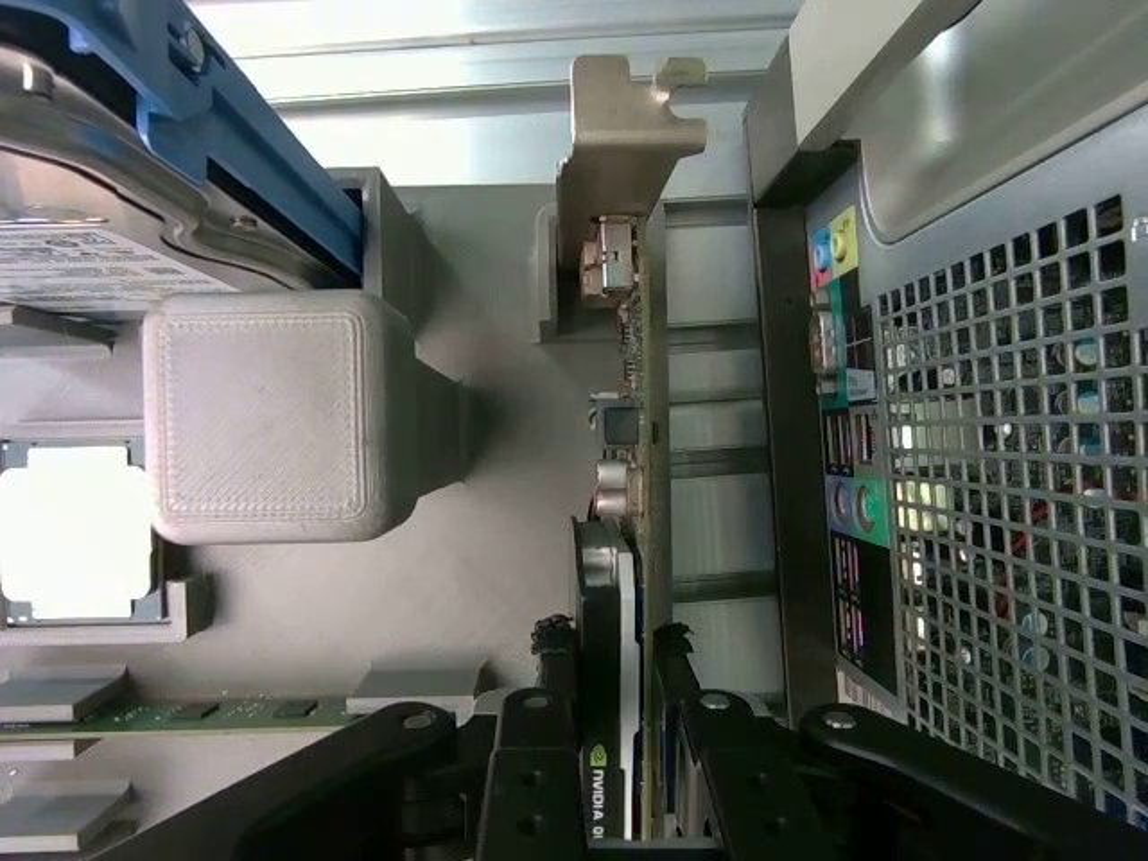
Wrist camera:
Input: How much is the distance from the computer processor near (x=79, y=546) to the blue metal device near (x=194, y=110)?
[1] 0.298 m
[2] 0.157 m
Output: 2
